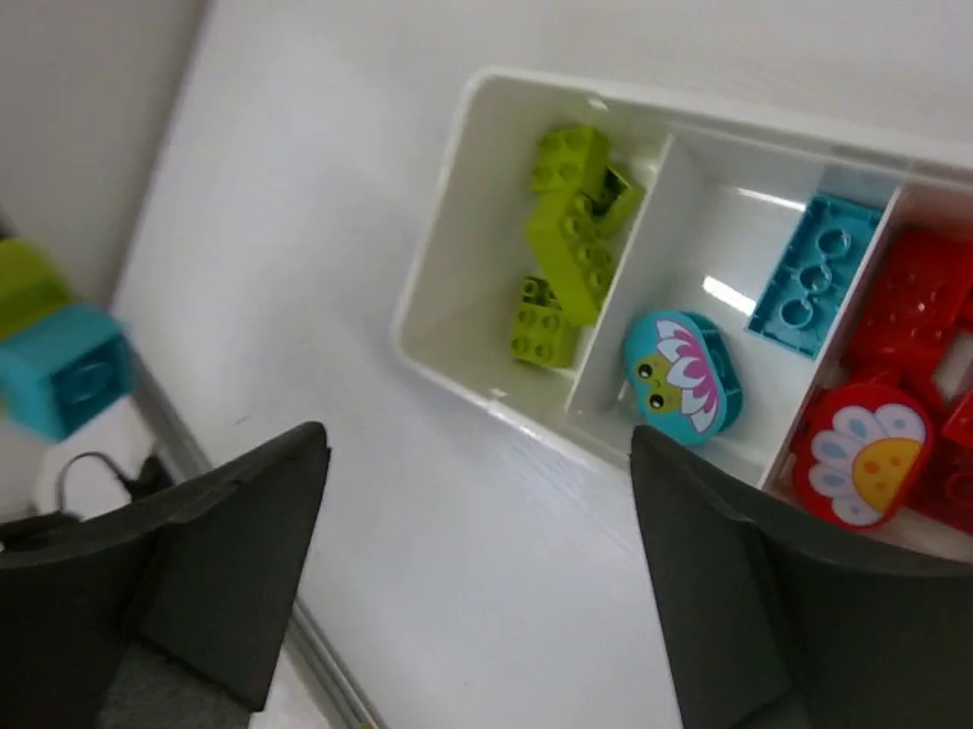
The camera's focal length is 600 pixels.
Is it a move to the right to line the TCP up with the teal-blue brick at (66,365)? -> nope
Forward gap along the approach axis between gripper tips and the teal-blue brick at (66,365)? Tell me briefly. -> About 0.028 m along the axis.
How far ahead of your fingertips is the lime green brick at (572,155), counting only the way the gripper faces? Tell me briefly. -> Looks like 0.183 m.
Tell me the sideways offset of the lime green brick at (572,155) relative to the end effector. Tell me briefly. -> Roughly 0.040 m right.
